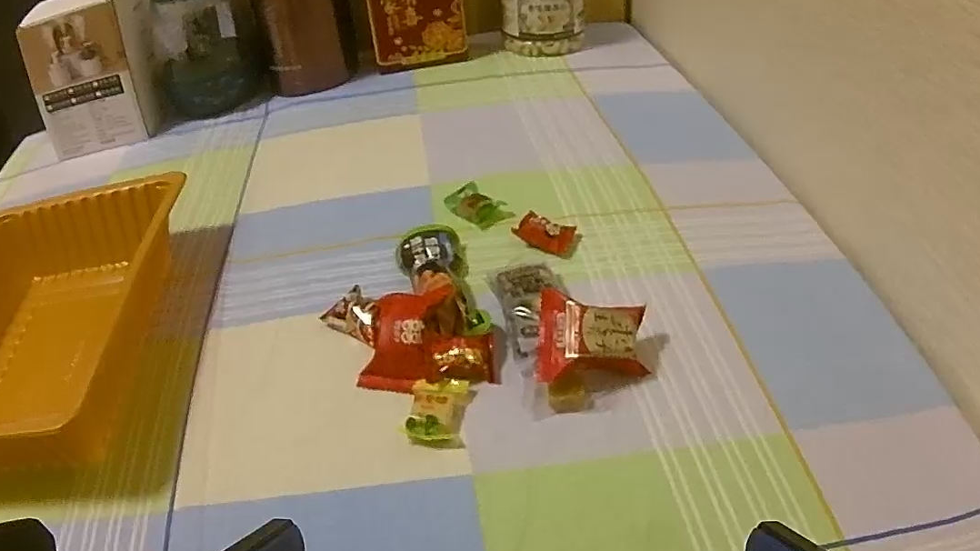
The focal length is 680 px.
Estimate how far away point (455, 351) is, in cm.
38.6
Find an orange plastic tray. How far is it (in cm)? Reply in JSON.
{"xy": [18, 364], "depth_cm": 42.2}
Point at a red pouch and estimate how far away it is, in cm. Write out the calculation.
Location: (579, 335)
Opposite edges: (540, 335), (638, 328)
Span in pixels = sqrt((638 - 540)^2 + (335 - 328)^2) = 98 px
Real span ≈ 5.5 cm
Distance from the camera = focal length * real span / span in pixels = 680 * 5.5 / 98 = 38.2 cm
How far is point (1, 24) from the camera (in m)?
0.702
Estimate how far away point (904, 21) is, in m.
0.339
